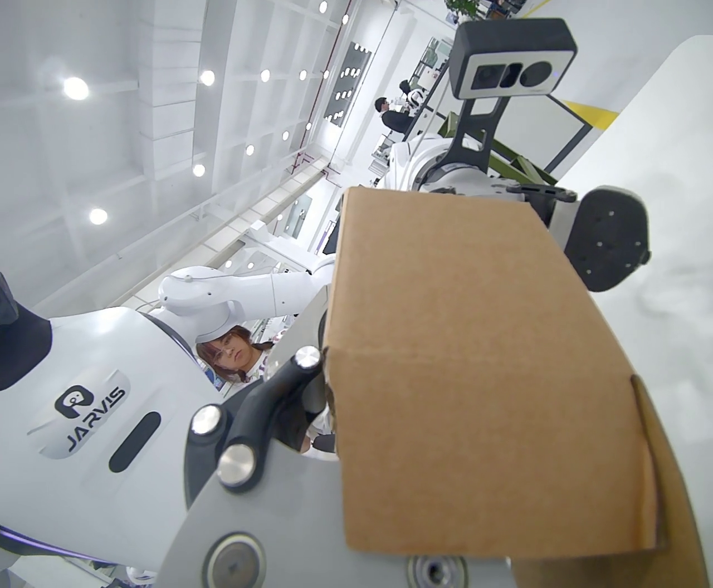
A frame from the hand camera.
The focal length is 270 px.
Q1. the depth at the spot at [163, 172]?
A: 7.06 m
B: 4.23 m
C: 11.78 m
A1. B

Q2. Do you think the spot at [199, 87] or the spot at [101, 142] is closer to the camera?
A: the spot at [199, 87]
B: the spot at [101, 142]
A2. B

Q3. Verify: the spot at [165, 450] has smaller depth from the camera than the spot at [595, 263].
A: No
B: Yes
A3. A

Q4. how far is it the spot at [101, 142] to the spot at [165, 450]
A: 4.48 m
B: 6.63 m
A4. A

Q5. Estimate depth: the spot at [217, 26].
A: 2.46 m
B: 3.61 m
A5. B

Q6. Distance, the spot at [595, 263] to the spot at [217, 26]?
A: 5.43 m
B: 10.07 m
A6. A

